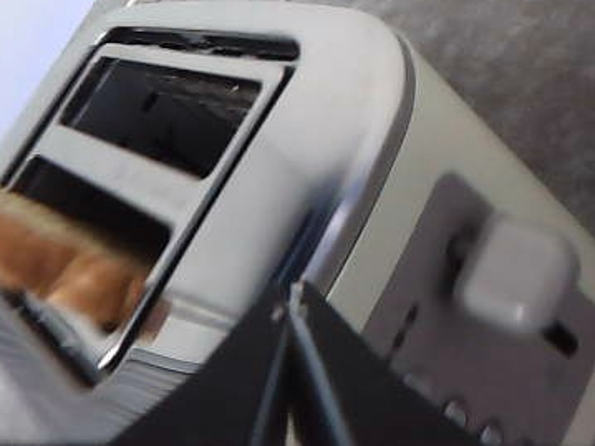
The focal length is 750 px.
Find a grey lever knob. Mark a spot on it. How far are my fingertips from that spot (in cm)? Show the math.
Where the fingertips would meet: at (297, 337), depth ≈ 12.3 cm
Grey lever knob: at (519, 269), depth ≈ 19.5 cm
Ahead = object depth − fingertip depth = 19.5 − 12.3 = 7.2 cm
Right of the fingertips ≈ 5.8 cm
Down from the fingertips ≈ -0.1 cm
Total distance = √(ahead² + right² + down²) = √(7.2² + 5.8² + (-0.1)²) = 9.2 cm
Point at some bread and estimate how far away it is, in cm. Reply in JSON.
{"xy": [15, 242], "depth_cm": 22.5}
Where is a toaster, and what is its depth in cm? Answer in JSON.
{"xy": [269, 145], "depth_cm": 21.3}
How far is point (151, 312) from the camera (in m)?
0.211
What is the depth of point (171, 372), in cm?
19.2
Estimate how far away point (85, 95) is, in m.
0.338
